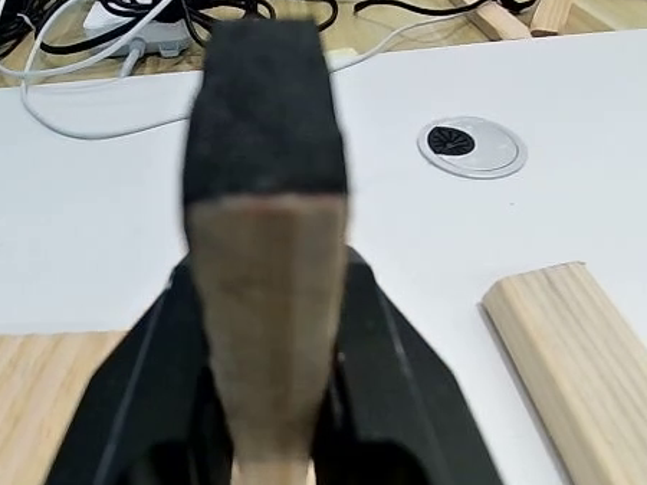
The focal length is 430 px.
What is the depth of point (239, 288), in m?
0.047
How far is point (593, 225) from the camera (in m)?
0.208
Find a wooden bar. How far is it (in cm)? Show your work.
Pixel: (269, 236)
Endpoints: (191, 277), (344, 277)
Span in the image = 344 - 191 = 153 px
Real span ≈ 1.6 cm
Depth = focal length × real span / span in the image = 430 × 1.6 / 153 = 4.5 cm
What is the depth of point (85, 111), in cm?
30.3
